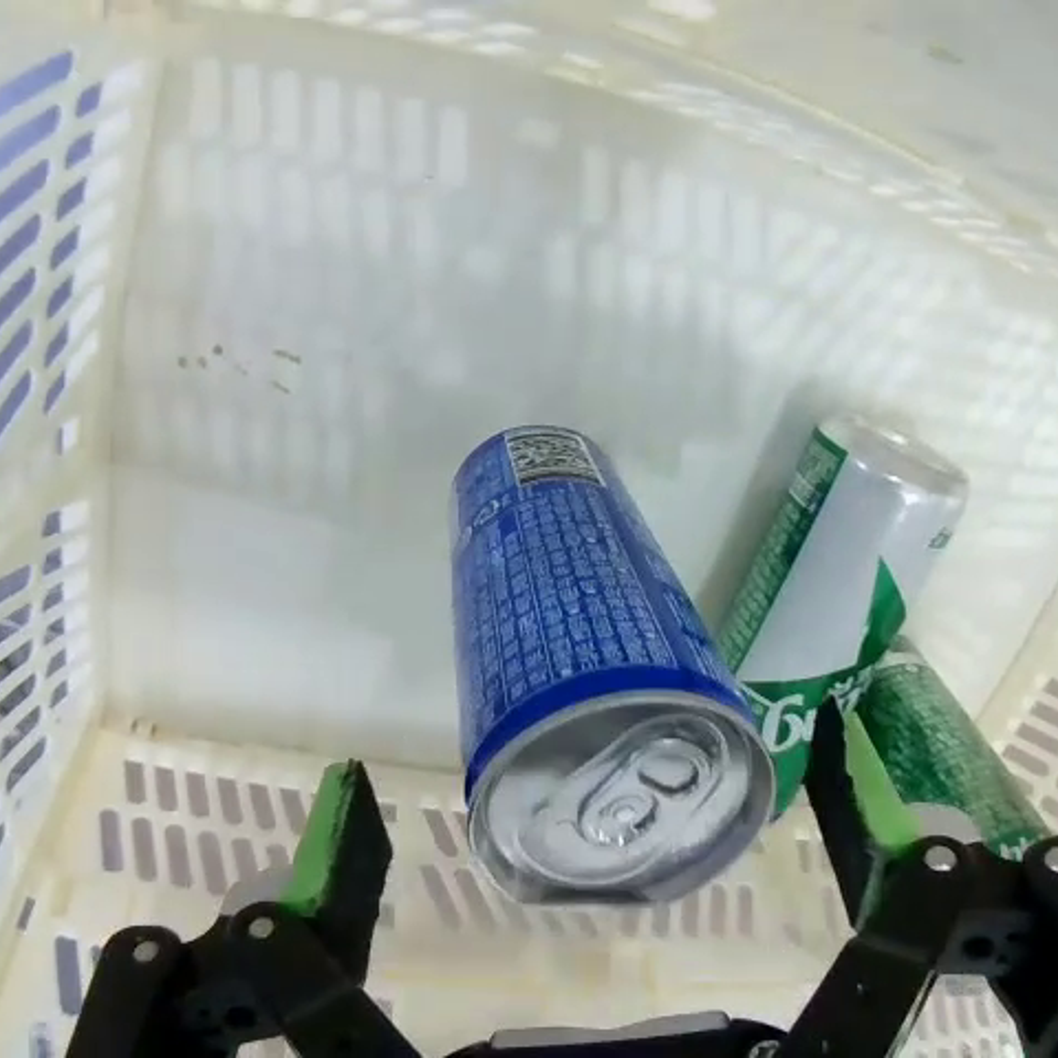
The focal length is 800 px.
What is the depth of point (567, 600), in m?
0.139
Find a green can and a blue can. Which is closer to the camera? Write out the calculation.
Green can: pixel (838, 594), depth ≈ 21.0 cm
Blue can: pixel (589, 660), depth ≈ 12.3 cm
Depths: 12.3 < 21.0
Answer: blue can
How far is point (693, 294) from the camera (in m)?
0.213
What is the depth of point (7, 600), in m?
0.167
